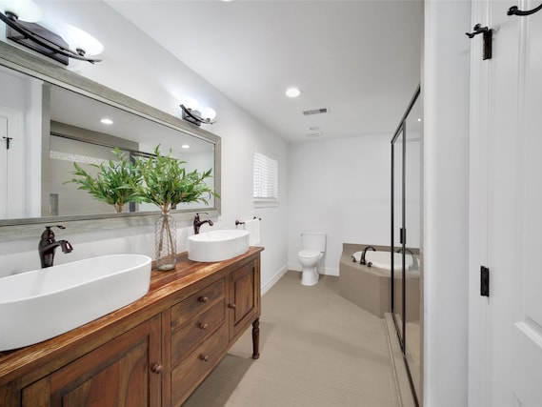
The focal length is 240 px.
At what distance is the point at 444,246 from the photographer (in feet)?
2.99

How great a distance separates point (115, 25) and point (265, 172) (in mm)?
2298

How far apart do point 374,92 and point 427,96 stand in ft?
5.28

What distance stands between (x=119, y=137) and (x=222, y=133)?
1.11m

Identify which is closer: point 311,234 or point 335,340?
point 335,340

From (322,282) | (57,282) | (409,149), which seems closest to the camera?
(57,282)

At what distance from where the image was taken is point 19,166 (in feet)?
3.13

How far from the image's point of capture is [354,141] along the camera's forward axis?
399 cm

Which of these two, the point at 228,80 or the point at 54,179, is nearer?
the point at 54,179

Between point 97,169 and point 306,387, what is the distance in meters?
1.94

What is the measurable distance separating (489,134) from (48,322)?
4.85 feet

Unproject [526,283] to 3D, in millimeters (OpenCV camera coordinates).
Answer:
(676, 213, 644)

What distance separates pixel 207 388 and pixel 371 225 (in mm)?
3210

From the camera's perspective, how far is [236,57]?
1.78 meters

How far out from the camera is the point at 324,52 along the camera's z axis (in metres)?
1.72

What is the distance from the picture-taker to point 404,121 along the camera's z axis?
6.89 ft

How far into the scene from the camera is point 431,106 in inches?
36.4

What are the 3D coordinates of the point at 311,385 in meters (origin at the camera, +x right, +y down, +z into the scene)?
(0.28, 1.30, 1.69)

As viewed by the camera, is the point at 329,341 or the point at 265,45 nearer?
the point at 265,45

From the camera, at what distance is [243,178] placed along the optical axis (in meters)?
2.78

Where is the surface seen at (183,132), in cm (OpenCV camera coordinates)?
(-69, -56, 183)

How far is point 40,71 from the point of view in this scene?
3.32 feet

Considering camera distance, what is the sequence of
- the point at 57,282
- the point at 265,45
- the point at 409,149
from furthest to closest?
the point at 409,149, the point at 265,45, the point at 57,282
